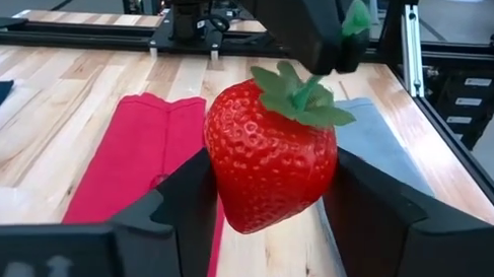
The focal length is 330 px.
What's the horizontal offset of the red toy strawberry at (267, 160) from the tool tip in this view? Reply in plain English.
From here, 0.3 cm to the left.
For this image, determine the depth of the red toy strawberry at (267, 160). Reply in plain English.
I'd say 8.3 cm.
